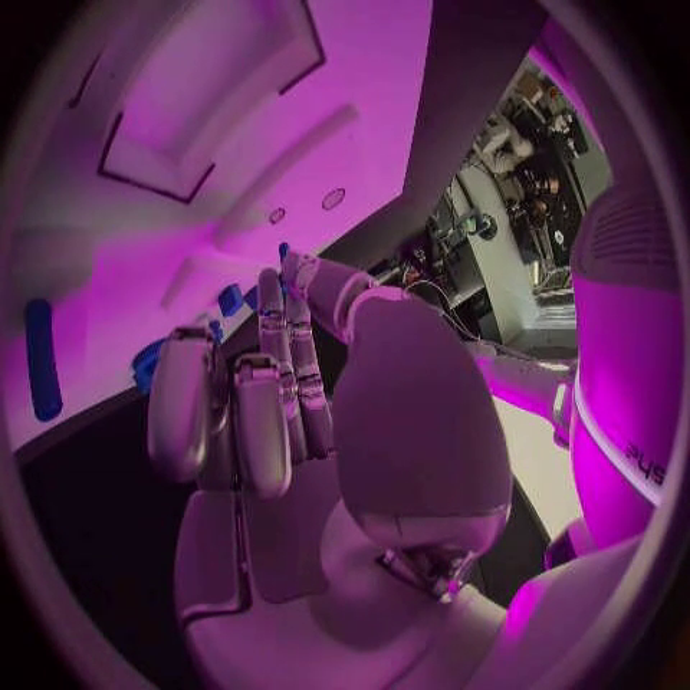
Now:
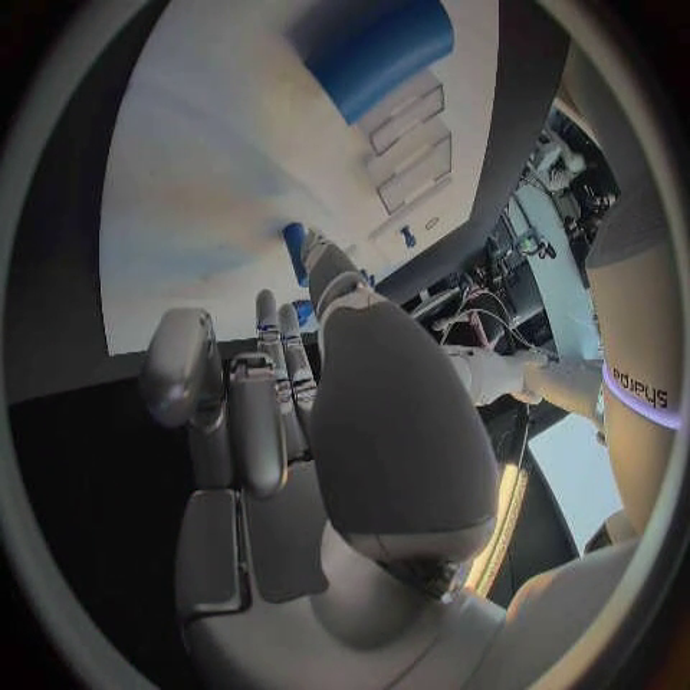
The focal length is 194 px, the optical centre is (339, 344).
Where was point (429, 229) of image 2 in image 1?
[333, 209]
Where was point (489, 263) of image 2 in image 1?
[429, 244]
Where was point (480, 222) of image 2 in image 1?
[418, 201]
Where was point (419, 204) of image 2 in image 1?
[291, 168]
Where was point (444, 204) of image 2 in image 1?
[354, 167]
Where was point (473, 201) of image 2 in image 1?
[407, 166]
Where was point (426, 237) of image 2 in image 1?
[333, 222]
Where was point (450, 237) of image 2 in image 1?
[376, 219]
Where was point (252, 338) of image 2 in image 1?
[124, 390]
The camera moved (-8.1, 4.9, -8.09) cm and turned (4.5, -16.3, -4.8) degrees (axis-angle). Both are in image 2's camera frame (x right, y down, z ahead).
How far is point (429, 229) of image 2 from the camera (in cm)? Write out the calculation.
In image 1: (333, 209)
Lens distortion: too large to triangulate
Depth: about 24.6 cm
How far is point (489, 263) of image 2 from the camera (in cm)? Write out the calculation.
In image 1: (429, 244)
Lens distortion: too large to triangulate
Depth: about 52.2 cm
